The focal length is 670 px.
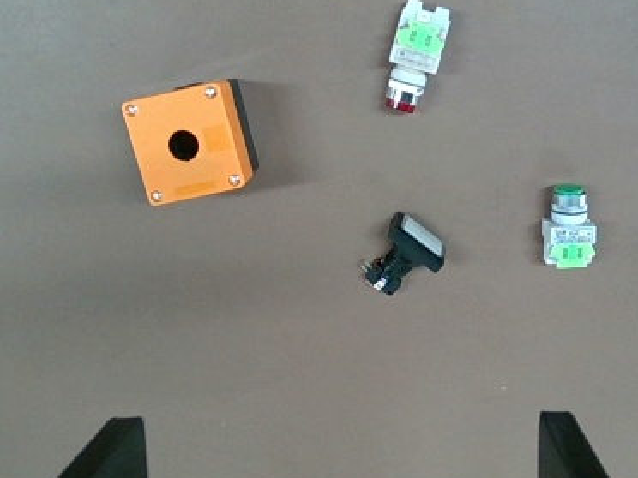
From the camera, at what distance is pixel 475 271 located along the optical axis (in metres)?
0.56

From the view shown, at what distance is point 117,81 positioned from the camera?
532 millimetres

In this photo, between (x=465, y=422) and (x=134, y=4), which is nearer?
(x=134, y=4)

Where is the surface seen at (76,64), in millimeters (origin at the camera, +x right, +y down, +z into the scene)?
(-189, -138, 531)

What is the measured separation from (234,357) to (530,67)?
34.9 centimetres

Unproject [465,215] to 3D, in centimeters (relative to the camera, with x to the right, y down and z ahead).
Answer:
(12.1, -2.0, 54.1)

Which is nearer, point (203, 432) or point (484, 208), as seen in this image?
point (484, 208)

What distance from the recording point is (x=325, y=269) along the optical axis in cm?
56.6

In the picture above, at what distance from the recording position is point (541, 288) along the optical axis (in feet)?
1.82

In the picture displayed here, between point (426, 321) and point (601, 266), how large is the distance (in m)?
0.16

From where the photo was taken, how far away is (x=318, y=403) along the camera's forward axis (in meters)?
0.60

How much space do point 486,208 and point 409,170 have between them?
0.07 metres

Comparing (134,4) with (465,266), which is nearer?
(134,4)

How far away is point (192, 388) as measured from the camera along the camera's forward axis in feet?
2.00

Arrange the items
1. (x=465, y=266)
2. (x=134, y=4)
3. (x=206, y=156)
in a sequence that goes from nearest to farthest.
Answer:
1. (x=206, y=156)
2. (x=134, y=4)
3. (x=465, y=266)

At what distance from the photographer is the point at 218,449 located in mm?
627

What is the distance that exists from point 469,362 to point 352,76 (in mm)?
266

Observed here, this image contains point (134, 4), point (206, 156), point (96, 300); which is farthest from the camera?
point (96, 300)

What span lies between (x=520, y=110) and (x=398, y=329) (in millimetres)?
212

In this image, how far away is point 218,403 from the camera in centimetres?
61.2

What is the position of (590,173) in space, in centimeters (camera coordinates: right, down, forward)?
(22.2, -5.3, 52.2)

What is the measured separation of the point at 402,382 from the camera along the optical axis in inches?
23.31

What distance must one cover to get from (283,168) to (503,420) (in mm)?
297
